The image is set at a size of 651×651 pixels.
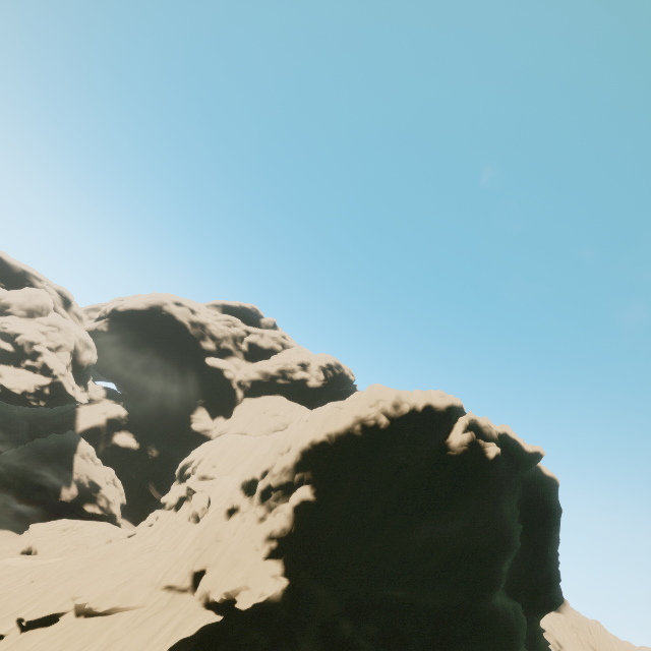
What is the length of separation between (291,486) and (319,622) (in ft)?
29.2

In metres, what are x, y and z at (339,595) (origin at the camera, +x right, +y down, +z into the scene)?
(1.06, 20.87, 25.16)

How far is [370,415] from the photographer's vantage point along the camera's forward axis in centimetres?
2773

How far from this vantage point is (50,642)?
1811cm

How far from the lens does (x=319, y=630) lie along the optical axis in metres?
22.9

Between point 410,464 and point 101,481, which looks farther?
point 101,481

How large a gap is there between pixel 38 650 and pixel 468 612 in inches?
1125

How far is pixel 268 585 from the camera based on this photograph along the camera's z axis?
21.3m

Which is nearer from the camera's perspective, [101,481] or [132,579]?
[132,579]

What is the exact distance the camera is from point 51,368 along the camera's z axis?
59.5 m

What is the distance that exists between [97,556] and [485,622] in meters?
35.9

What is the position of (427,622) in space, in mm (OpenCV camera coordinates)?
(8131, 23585, 25891)

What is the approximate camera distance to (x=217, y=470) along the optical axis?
1606 inches

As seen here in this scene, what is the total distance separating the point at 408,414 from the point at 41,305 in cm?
8360

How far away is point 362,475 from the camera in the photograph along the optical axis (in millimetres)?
26047

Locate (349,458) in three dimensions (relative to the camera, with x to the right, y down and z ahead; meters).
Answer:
(1.93, 10.73, 26.31)

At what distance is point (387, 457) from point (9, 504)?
5819cm

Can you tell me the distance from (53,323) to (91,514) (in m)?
39.5

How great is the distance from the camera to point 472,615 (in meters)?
25.9

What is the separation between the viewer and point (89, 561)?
28.3 m

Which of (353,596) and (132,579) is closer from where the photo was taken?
(132,579)

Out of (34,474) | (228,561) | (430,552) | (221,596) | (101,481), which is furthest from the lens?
(101,481)

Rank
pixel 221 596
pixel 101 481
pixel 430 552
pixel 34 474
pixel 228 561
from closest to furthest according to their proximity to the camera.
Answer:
pixel 221 596
pixel 228 561
pixel 430 552
pixel 34 474
pixel 101 481
